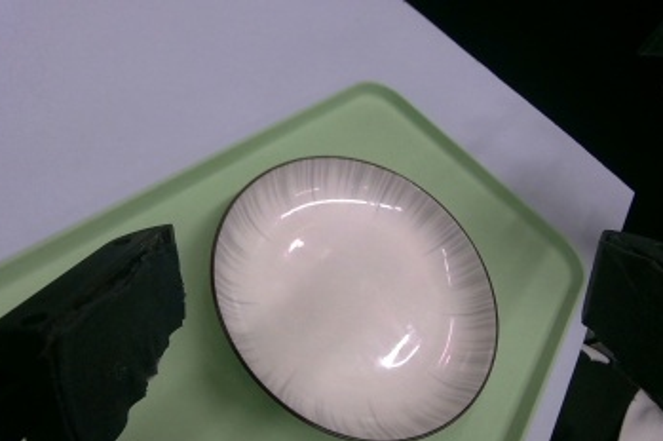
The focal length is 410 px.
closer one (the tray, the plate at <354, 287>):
The tray.
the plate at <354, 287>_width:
17.7 cm.
